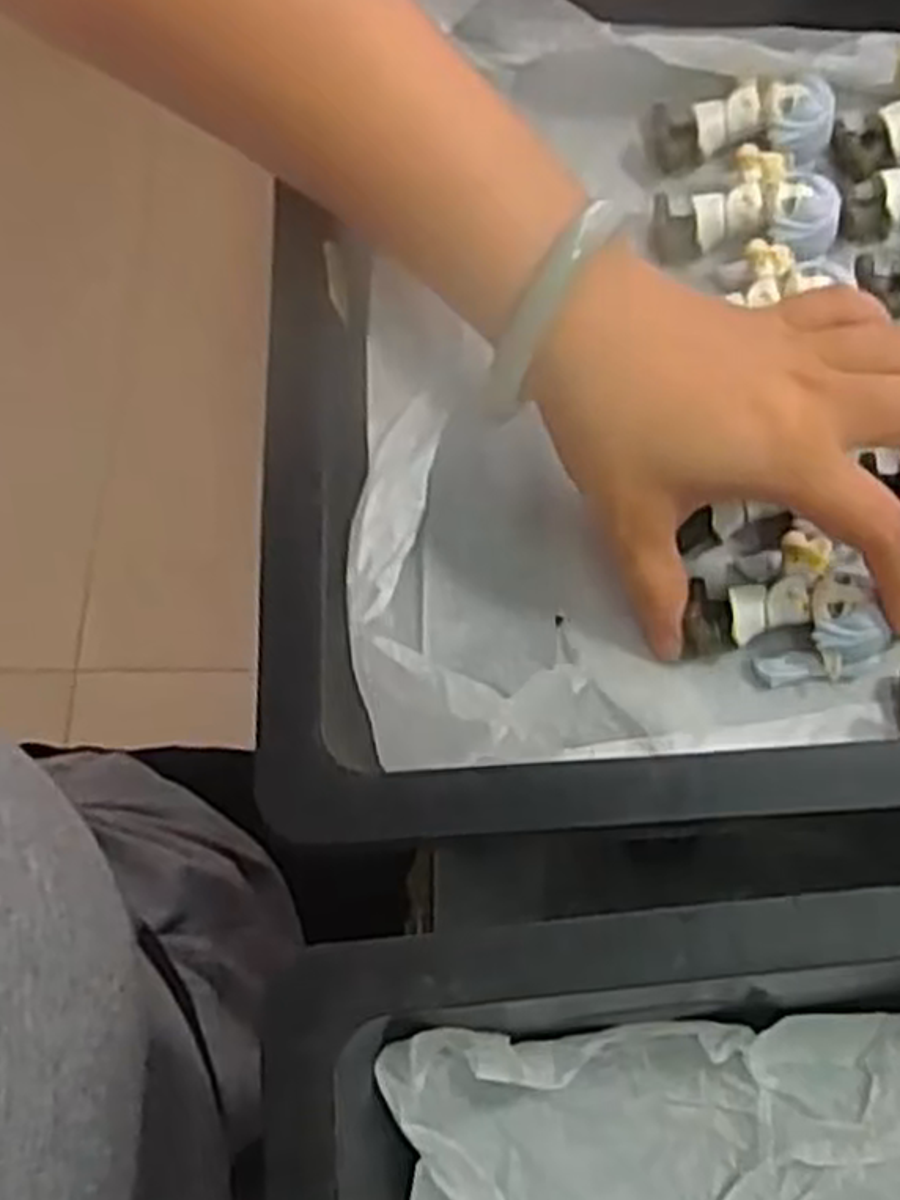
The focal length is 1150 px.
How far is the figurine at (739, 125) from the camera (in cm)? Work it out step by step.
Edges: (649, 131), (836, 115)
Actual size: about 6.5 cm
Size in the image = sqrt((836 - 649)^2 + (131 - 115)^2) = 188 px
Distance = focal length * actual size / size in the image = 1150 * 6.5 / 188 = 39.8 cm
